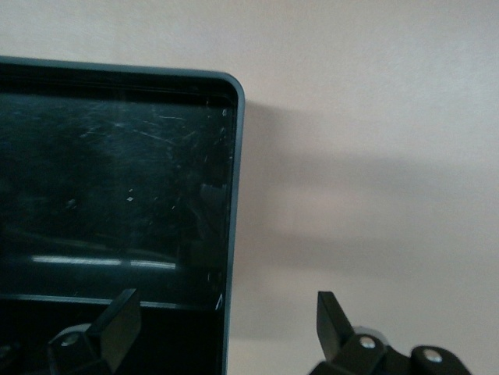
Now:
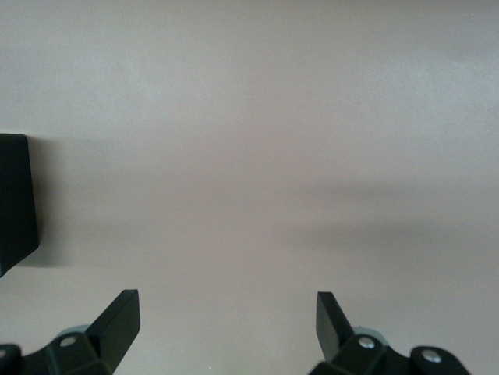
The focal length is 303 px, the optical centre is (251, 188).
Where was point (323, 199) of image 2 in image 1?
[253, 260]
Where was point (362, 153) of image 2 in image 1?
[332, 187]
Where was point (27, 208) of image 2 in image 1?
out of view
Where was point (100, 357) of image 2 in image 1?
on the gripper
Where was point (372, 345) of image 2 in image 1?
on the gripper
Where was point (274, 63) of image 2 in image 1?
out of view
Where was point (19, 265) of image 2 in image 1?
out of view
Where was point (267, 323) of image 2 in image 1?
out of view
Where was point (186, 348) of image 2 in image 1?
out of view
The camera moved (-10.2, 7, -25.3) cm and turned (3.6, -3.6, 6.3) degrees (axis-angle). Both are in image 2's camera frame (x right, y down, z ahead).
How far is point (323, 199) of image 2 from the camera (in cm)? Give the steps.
Same point in image 1: (253, 260)
Lens distortion: small
Without the rotation = (253, 260) rotated by (-3.6, 3.6, -6.3) degrees = (281, 279)
Parallax in y = 279 − 199 = 80 px
Pixels from centre = 279 − 188 = 91 px
Depth = (focal length × move down − pixels from centre × move ahead) / parallax = (303 × 7 − 91 × (-25.3)) / 80 = (2121 − (-2302.3)) / 80 = 4423.3 / 80 = 55.3 cm
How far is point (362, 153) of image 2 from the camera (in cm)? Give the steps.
Same point in image 1: (332, 187)
Lens distortion: small
Without the rotation = (332, 187) rotated by (-3.6, 3.6, -6.3) degrees = (353, 196)
Parallax in y = 196 − 153 = 43 px
Pixels from centre = 196 − 188 = 8 px
Depth = (focal length × move down − pixels from centre × move ahead) / parallax = (303 × 7 − 8 × (-25.3)) / 43 = (2121 − (-202.4)) / 43 = 2323.4 / 43 = 54.0 cm
